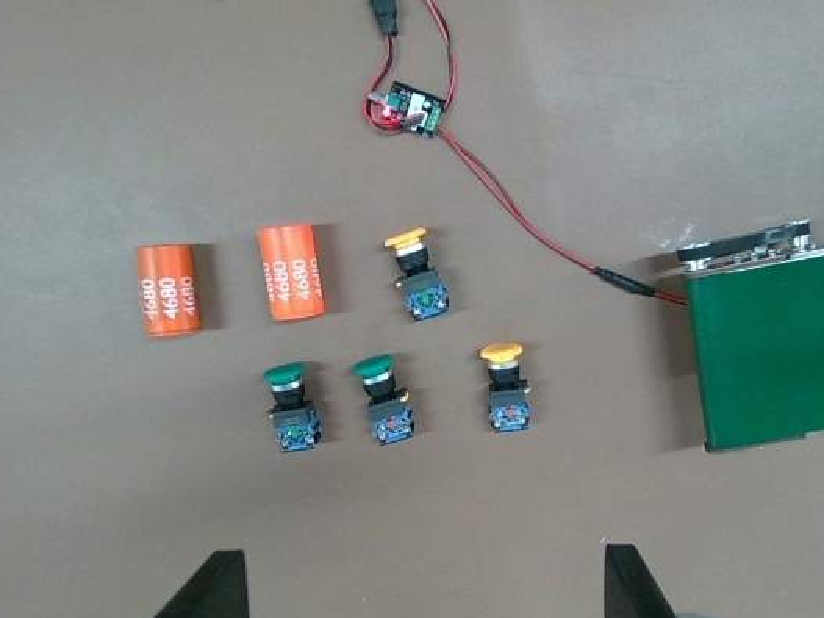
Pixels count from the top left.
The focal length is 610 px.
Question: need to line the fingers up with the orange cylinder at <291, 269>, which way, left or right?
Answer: Going by the photo, left.

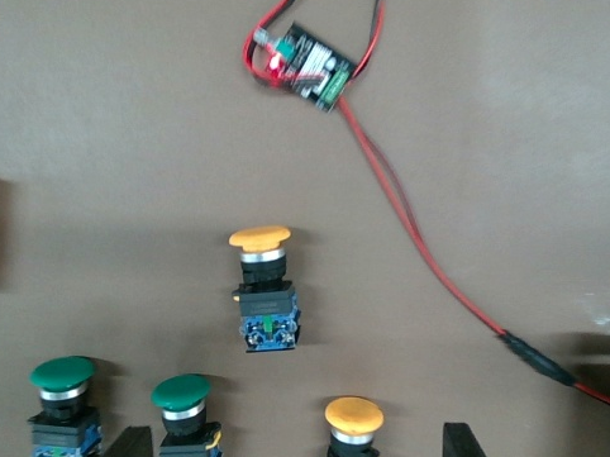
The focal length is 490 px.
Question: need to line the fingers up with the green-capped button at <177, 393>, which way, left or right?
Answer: Going by the photo, left.

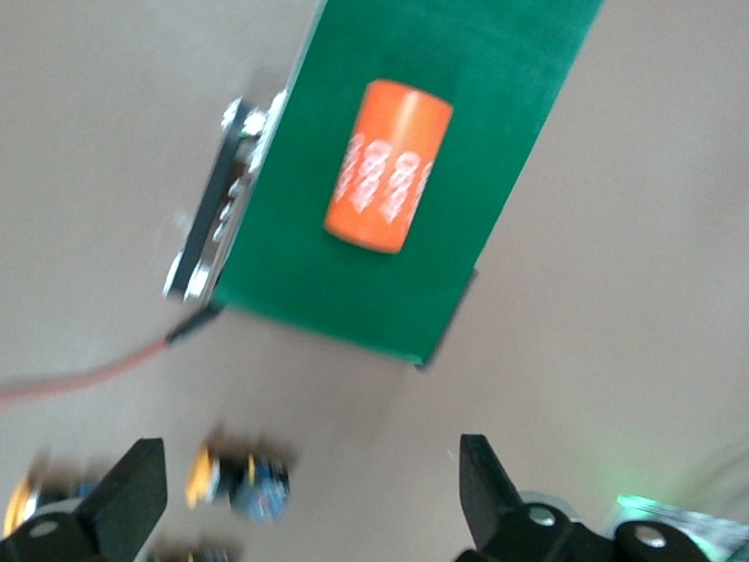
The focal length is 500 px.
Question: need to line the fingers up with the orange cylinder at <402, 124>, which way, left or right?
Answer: Going by the photo, right.

